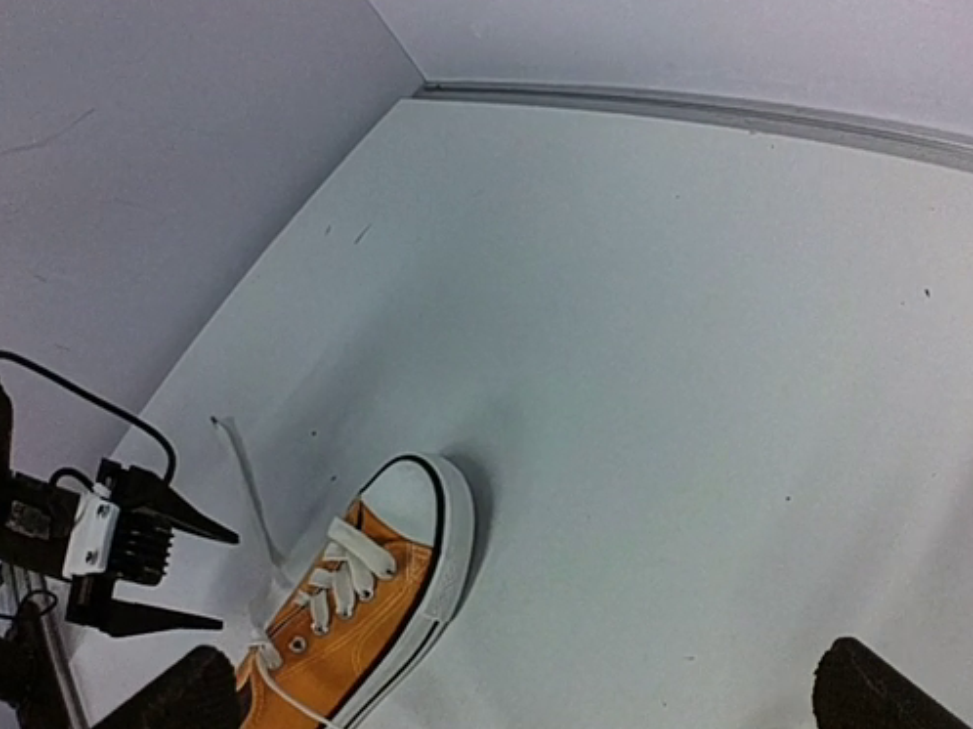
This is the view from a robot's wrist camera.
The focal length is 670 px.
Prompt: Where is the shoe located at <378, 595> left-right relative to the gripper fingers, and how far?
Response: Left by 8.2 cm.

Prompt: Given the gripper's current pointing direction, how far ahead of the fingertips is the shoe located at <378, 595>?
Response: 18.3 cm.

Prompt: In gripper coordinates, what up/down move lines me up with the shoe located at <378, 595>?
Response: Down by 18.2 cm.

